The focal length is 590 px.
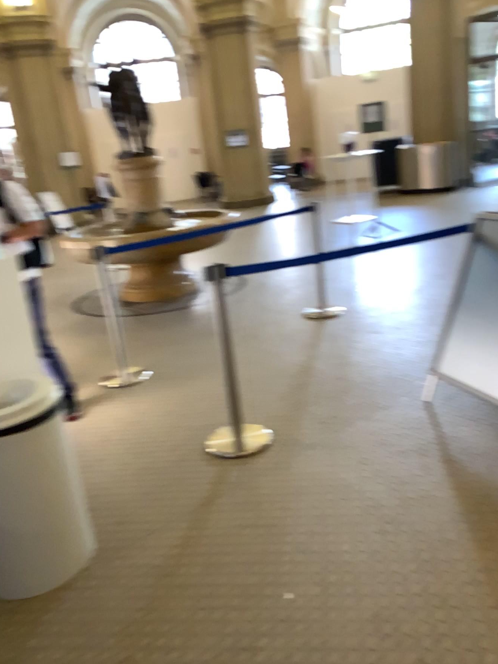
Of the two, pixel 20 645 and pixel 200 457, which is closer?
pixel 20 645

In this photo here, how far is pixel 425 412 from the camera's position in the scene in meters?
3.22

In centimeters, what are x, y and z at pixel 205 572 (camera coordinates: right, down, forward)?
(-16, 89, 220)

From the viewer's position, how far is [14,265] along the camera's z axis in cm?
254

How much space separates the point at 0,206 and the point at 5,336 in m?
1.41

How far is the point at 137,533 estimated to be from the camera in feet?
8.13

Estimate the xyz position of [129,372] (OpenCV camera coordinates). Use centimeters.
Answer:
(-86, 30, 429)

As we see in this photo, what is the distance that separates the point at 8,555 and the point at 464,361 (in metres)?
2.28

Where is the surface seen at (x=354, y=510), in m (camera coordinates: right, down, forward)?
(0.44, 0.74, 2.46)

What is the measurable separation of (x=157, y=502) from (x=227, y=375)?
0.67 metres

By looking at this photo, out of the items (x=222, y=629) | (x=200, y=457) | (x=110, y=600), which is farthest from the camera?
(x=200, y=457)

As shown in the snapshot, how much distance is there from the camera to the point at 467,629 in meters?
1.83

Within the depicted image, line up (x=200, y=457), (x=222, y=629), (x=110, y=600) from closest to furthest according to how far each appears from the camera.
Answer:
(x=222, y=629) < (x=110, y=600) < (x=200, y=457)

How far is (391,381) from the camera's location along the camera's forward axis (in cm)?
368

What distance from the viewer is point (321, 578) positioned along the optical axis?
2.11 meters

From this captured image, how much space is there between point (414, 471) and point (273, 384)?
51.3 inches

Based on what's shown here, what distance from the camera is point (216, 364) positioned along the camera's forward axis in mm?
4377

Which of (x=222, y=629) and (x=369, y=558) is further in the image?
(x=369, y=558)

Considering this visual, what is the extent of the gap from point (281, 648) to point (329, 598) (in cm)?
26

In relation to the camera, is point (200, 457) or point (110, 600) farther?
point (200, 457)

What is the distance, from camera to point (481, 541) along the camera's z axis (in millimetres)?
2198

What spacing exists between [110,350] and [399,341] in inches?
90.8

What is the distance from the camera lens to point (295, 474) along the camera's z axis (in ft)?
9.13
